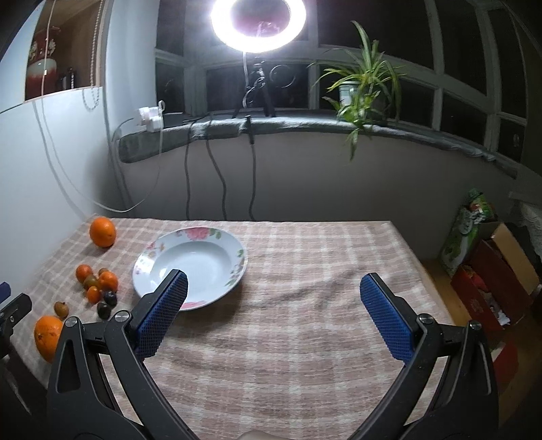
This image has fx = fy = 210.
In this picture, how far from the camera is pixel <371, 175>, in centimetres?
51.4 centimetres

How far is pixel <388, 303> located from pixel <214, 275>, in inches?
10.5 inches

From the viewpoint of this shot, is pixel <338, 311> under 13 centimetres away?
no

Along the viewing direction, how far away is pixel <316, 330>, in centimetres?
22.1 centimetres

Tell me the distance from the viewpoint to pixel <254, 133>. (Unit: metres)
0.480 metres

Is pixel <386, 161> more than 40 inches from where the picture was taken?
no

